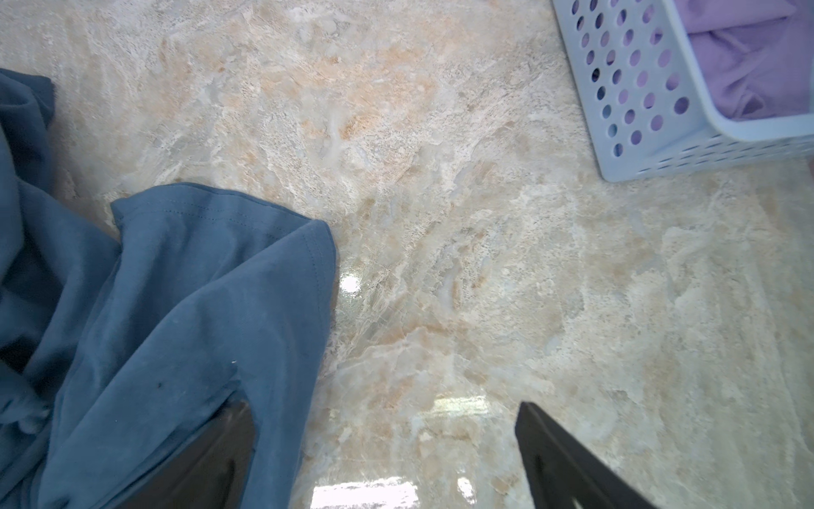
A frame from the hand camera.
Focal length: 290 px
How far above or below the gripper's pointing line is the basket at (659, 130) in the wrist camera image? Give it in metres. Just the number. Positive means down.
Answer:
-0.074
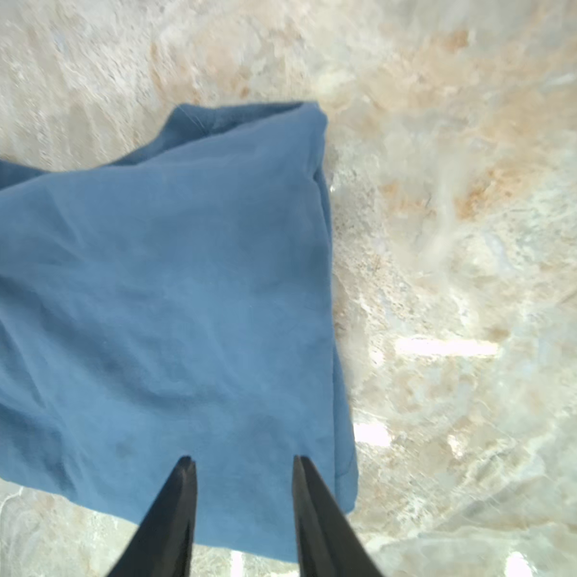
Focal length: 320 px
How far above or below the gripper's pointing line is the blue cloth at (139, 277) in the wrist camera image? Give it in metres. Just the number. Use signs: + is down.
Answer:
-0.016
